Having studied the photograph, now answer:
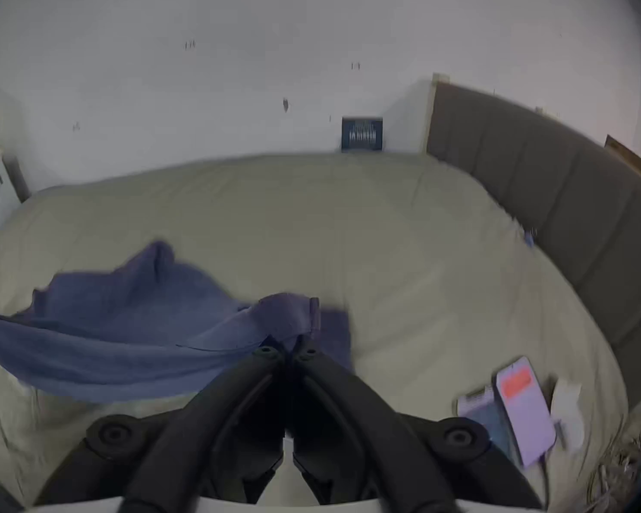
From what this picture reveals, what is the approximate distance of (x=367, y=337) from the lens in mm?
326

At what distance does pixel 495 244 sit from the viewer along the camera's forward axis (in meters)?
0.440

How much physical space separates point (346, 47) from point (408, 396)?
100.0 cm

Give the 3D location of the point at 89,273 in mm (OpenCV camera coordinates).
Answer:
(-471, 50, 353)

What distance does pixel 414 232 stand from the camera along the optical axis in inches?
19.08

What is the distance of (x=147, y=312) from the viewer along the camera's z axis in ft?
1.019

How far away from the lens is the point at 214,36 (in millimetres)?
552

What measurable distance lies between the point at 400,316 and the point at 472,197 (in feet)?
1.427

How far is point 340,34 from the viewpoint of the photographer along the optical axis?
2.057 ft

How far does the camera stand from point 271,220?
51.4 cm

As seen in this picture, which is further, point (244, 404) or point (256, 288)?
point (256, 288)

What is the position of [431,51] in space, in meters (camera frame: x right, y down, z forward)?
(0.481, -0.796, 0.691)

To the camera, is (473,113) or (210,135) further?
(210,135)

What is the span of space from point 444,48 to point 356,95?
46.2 centimetres

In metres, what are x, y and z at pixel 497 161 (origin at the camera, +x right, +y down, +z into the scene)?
(0.496, -0.241, 0.531)

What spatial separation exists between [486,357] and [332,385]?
1.139 feet

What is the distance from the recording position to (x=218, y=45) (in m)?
0.581

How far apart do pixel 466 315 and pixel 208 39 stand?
105.7 cm

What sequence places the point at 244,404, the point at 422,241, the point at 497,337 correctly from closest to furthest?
the point at 244,404 < the point at 497,337 < the point at 422,241

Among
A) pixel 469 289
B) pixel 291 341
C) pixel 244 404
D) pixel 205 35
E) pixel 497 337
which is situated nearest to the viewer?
pixel 244 404

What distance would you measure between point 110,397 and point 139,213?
0.486m

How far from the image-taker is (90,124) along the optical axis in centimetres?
61.6
